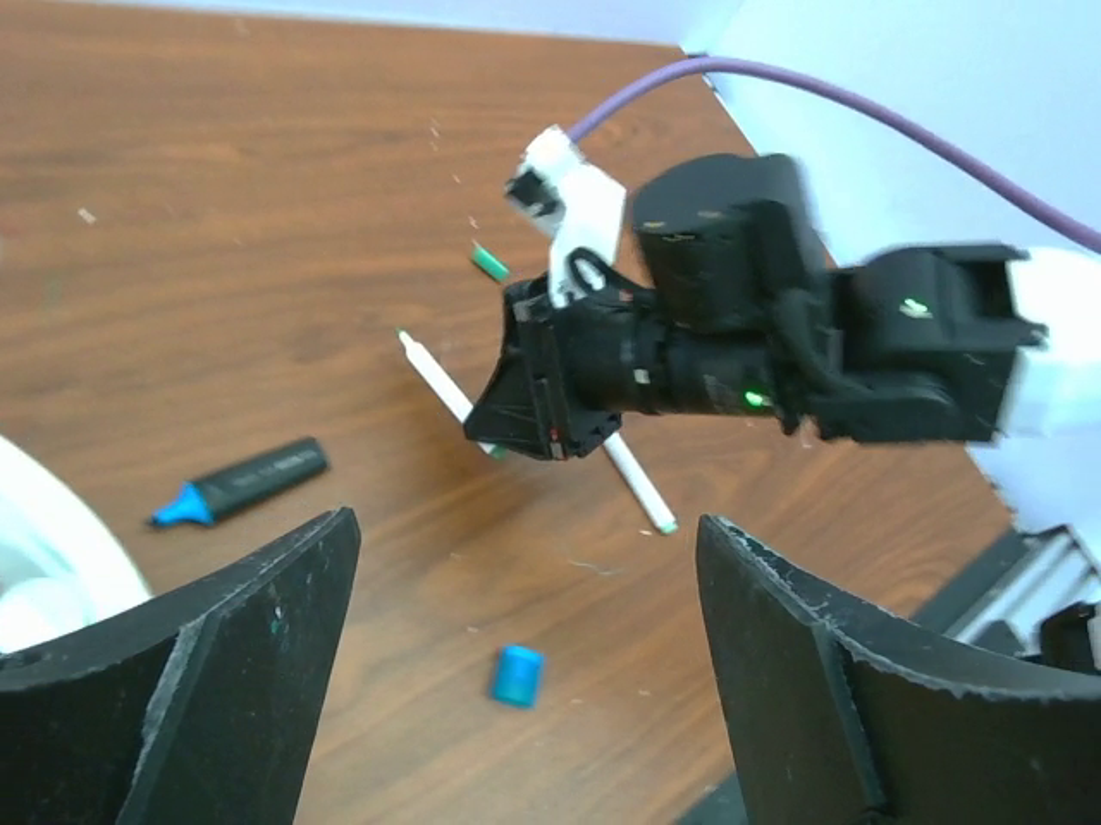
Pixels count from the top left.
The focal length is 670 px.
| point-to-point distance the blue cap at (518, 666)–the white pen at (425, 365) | 8 inches |
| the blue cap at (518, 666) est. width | 1 inch |
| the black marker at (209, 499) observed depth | 14 inches |
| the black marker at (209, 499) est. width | 1 inch |
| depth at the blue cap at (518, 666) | 15 inches |
